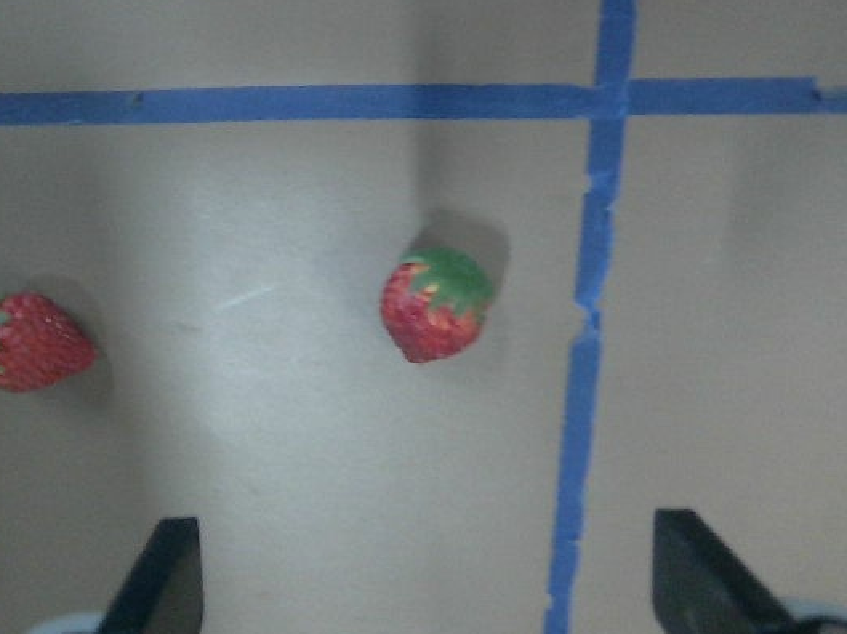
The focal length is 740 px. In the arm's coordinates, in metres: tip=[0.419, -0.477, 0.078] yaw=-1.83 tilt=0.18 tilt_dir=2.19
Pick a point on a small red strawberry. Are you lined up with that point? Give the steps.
Small red strawberry: pixel (28, 348)
Where the gripper would land: (434, 384)
Offset right in the picture ~ -0.120 m
Offset up in the picture ~ 0.020 m
Picture right, in the arm's axes = (cos(yaw), sin(yaw)) = (cos(-1.83), sin(-1.83)) = (-0.256, -0.967)
Picture up, in the arm's axes = (-sin(yaw), cos(yaw)) = (0.967, -0.256)
Move = offset right * picture right + offset up * picture up = -0.120 * (-0.256, -0.967) + 0.020 * (0.967, -0.256) = (0.050, 0.111) m
New position = tip + move = (0.419, -0.477) + (0.050, 0.111) = (0.469, -0.366) m
Distance to move = sqrt(0.050**2 + 0.111**2) = 0.122 m
Lined up (within 0.02 m)? 0.122 >= 0.02, so no
